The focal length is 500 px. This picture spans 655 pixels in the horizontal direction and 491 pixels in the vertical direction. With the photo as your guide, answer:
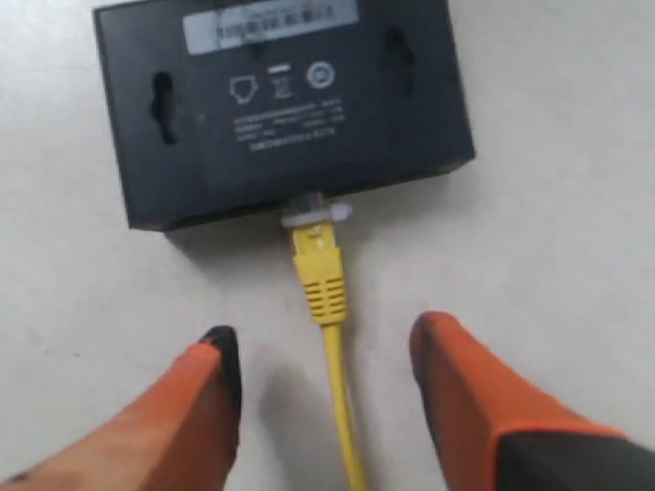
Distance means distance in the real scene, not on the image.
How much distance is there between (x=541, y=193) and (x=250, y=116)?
0.267 feet

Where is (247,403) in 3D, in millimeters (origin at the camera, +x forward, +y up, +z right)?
(135, -48, -21)

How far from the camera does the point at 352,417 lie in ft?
0.444

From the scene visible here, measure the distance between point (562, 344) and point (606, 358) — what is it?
0.012m

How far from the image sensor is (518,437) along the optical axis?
0.069 m

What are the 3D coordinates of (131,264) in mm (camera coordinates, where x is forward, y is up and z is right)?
(136, -11, -52)

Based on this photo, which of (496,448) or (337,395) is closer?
(496,448)

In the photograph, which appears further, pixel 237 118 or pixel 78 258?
pixel 78 258

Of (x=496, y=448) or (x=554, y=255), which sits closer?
(x=496, y=448)

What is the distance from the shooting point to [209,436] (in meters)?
0.093

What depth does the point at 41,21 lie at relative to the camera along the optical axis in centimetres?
13.9

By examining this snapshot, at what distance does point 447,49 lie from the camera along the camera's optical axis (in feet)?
0.378

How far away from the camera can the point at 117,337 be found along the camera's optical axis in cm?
13.6

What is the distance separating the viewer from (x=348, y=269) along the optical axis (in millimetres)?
137

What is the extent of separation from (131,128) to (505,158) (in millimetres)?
95

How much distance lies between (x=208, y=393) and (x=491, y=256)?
0.272ft

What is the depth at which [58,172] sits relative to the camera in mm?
137

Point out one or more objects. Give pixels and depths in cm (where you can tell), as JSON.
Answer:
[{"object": "black network box", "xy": [281, 102], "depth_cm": 11.3}, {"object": "yellow ethernet cable", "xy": [333, 349]}]
